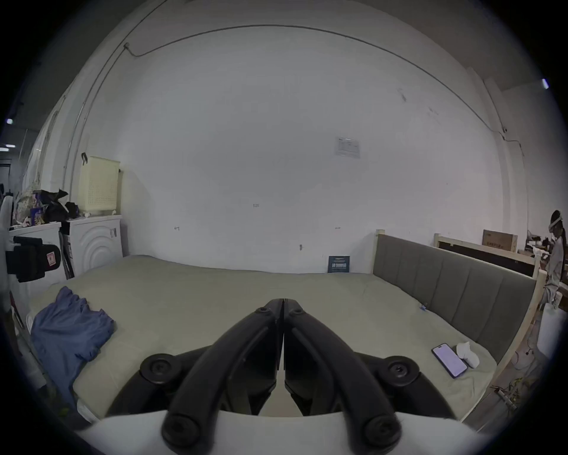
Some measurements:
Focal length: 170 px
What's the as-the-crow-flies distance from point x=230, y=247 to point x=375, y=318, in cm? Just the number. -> 101.1
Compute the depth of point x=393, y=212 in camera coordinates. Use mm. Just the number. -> 1216
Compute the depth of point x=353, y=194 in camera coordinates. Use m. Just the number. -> 1.189
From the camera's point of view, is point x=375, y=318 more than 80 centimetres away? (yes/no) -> No
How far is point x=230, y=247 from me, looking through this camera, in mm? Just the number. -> 1182
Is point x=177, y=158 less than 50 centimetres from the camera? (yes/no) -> No
